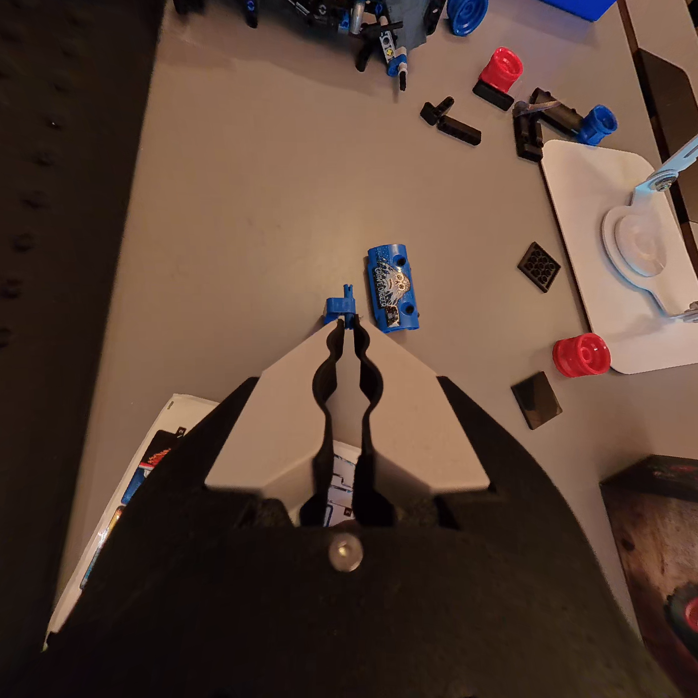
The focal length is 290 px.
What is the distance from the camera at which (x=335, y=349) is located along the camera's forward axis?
113mm

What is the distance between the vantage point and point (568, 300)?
0.798 ft

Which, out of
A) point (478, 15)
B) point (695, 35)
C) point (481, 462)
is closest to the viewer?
point (481, 462)

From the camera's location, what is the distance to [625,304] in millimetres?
257

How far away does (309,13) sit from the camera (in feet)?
0.684

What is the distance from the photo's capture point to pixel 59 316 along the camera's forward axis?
0.416ft

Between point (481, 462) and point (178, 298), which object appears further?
point (178, 298)

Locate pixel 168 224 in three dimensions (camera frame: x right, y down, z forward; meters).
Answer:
(-0.102, -0.070, 0.164)

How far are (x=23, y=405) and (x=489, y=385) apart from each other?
0.243 m

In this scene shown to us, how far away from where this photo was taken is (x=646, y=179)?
283 mm

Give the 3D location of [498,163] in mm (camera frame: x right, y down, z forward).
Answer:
(131, -162, 255)

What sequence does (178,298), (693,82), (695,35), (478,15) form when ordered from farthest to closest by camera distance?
(695,35), (693,82), (478,15), (178,298)

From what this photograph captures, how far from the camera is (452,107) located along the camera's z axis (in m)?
0.253

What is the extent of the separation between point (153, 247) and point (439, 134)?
0.233m

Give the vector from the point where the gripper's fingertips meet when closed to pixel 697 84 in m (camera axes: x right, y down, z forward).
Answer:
(0.481, -0.351, 0.252)

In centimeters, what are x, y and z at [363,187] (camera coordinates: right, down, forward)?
(1.0, -11.5, 20.9)

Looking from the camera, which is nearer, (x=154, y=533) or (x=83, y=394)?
(x=154, y=533)

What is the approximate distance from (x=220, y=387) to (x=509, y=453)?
0.445 ft

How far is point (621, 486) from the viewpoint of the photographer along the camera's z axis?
0.199m

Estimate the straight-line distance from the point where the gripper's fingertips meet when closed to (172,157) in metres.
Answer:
0.145

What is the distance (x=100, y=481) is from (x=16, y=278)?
0.093m

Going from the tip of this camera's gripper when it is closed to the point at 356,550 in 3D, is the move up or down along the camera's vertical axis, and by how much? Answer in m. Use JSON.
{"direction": "down", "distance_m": 0.051}

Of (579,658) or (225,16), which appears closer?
(579,658)

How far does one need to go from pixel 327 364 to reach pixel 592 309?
25.7 cm

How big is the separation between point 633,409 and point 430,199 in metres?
0.234

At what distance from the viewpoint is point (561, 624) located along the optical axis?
0.137ft

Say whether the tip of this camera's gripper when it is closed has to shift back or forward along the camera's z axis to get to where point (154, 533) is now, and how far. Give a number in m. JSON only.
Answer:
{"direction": "back", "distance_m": 0.098}
